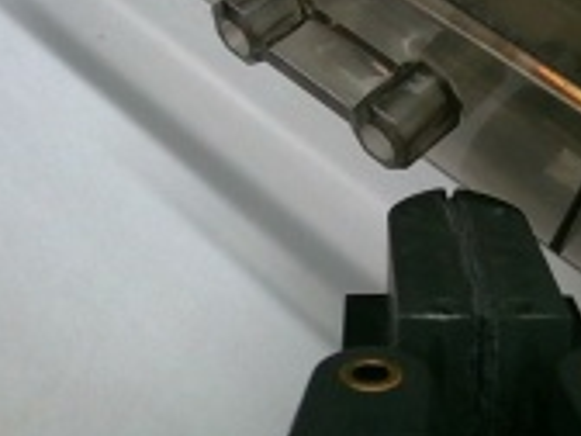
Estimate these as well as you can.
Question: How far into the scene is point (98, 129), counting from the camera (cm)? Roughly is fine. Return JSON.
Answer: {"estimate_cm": 16}

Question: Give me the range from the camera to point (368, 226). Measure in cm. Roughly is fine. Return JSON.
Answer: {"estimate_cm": 15}

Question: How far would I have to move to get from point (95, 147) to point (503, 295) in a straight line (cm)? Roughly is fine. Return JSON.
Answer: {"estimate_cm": 11}

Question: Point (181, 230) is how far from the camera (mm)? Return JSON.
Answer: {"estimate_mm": 148}

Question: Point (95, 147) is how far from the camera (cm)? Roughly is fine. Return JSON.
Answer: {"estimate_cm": 16}

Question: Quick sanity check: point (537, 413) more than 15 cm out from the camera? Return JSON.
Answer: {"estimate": false}

